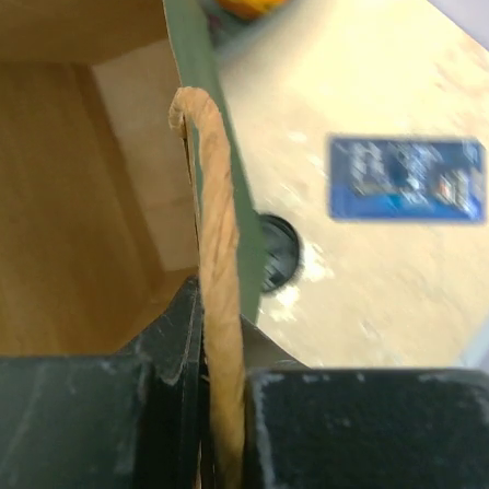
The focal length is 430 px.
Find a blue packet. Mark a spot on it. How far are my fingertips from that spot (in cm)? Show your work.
Where the fingertips would meet: at (205, 285), depth ≈ 14.9 cm
Blue packet: at (384, 177), depth ≈ 52.6 cm
Ahead = object depth - fingertip depth = 52.6 - 14.9 = 37.7 cm
Right of the fingertips ≈ 21.6 cm
Down from the fingertips ≈ -8.6 cm
Total distance = √(ahead² + right² + down²) = √(37.7² + 21.6² + (-8.6)²) = 44.3 cm
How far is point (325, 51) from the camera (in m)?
0.53
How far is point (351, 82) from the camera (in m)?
0.53
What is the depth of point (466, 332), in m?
0.53
